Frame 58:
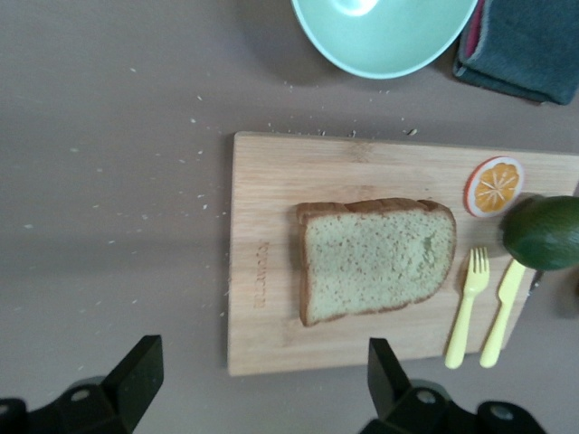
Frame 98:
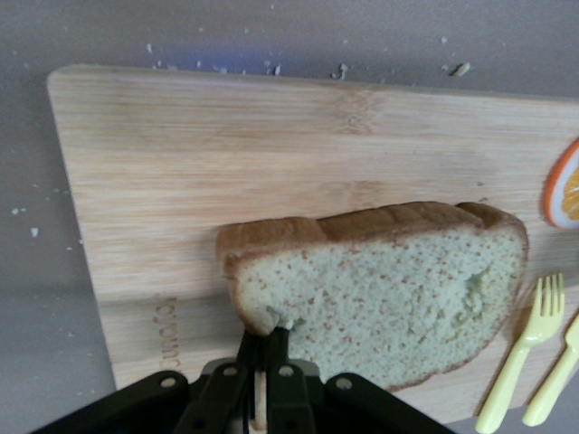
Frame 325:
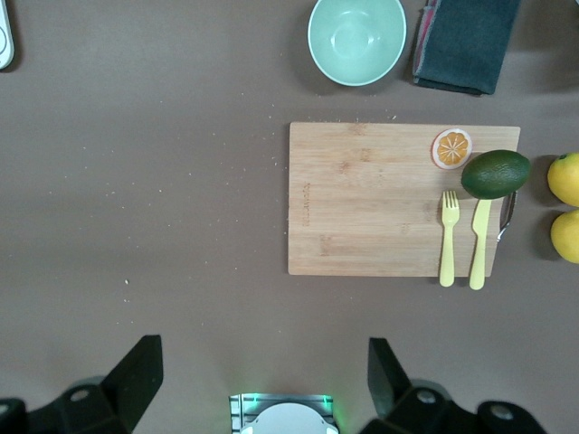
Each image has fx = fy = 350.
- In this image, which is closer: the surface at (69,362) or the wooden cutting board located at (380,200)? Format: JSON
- {"answer": "wooden cutting board located at (380,200)"}
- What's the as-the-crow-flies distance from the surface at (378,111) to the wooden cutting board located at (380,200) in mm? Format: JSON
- {"answer_mm": 128}
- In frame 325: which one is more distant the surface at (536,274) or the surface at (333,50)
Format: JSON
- {"answer": "surface at (536,274)"}
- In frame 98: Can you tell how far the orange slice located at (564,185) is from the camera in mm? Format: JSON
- {"answer_mm": 167}
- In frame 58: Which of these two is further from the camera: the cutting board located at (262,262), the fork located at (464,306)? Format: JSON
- {"answer": "fork"}
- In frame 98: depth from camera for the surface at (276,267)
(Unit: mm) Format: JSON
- {"answer_mm": 129}
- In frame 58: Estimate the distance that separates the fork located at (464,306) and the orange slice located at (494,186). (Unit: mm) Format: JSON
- {"answer_mm": 132}
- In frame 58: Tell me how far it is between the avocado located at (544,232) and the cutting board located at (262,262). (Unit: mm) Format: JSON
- {"answer_mm": 237}
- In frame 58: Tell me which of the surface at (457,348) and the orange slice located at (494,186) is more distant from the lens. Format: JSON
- {"answer": "surface at (457,348)"}
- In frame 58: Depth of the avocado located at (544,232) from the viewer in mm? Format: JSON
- {"answer_mm": 289}
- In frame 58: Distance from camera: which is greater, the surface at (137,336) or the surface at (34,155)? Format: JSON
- {"answer": "surface at (137,336)"}
